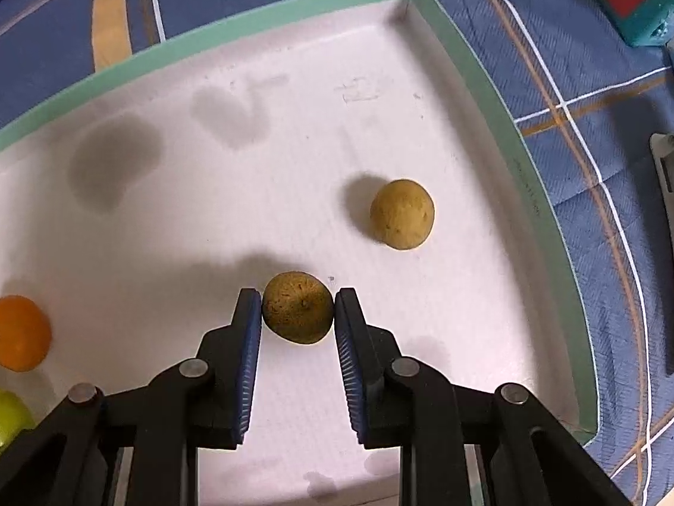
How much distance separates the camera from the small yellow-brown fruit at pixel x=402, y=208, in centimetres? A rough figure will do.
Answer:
approximately 13 cm
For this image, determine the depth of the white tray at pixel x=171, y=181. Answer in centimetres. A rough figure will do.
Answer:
approximately 16 cm
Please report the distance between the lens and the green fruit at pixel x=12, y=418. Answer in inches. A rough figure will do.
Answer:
approximately 5 in
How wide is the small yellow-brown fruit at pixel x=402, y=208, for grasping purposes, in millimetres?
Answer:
approximately 25 mm
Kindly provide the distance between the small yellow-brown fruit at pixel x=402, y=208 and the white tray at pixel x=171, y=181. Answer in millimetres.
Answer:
approximately 104 mm
